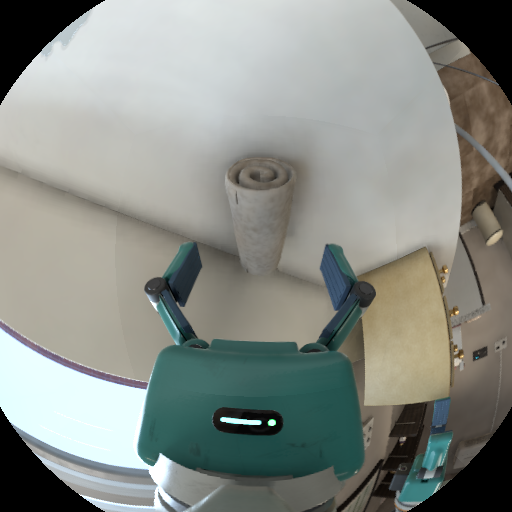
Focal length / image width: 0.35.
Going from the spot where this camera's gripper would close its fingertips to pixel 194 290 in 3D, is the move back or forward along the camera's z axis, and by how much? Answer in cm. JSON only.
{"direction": "forward", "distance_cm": 6.9}

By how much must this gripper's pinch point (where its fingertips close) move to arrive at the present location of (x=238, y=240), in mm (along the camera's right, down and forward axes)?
(-20, -14, 28)

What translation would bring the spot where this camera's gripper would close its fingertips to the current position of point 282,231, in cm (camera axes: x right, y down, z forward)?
(1.9, -2.0, 1.4)

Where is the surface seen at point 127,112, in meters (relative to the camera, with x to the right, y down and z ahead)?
(-0.097, -0.108, 0.078)

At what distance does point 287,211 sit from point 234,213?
0.04 meters

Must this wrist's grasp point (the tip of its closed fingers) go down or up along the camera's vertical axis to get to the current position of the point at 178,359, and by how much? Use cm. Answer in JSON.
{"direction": "down", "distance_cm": 3.5}

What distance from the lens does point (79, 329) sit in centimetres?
10.5

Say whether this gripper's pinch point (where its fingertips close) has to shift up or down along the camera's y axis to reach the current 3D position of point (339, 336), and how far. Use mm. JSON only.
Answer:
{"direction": "down", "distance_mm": 39}

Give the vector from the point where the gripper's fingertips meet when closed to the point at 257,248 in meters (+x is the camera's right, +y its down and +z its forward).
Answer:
(-0.002, -0.006, 0.024)

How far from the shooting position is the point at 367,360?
24.0cm

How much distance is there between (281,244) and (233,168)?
0.09m

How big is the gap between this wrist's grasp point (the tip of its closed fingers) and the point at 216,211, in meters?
0.08

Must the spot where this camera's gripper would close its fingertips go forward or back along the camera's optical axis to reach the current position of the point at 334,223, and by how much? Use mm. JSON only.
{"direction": "forward", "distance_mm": 56}

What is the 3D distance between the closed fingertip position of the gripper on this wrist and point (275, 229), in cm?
2.3

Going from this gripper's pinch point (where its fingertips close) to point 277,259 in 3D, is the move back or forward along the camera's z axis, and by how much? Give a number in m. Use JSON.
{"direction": "forward", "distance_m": 0.061}

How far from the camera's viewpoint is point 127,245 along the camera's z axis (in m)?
0.17

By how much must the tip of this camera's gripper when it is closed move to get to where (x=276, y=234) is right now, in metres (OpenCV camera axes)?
(0.013, -0.017, 0.010)

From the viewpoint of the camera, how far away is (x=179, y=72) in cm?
6.2

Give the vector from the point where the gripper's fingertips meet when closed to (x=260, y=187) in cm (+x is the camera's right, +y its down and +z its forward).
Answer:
(-0.1, -4.3, -2.8)

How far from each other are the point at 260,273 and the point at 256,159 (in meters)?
0.13
